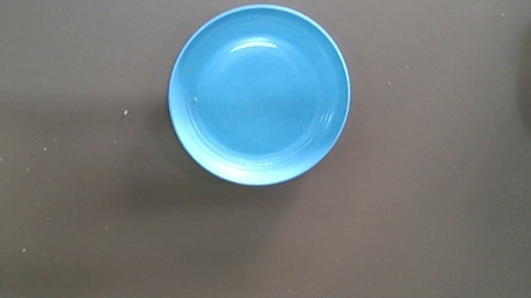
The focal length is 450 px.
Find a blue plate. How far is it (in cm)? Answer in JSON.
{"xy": [261, 91], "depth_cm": 51.0}
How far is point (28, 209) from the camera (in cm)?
53.8
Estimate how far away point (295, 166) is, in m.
0.52
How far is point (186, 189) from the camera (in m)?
0.54
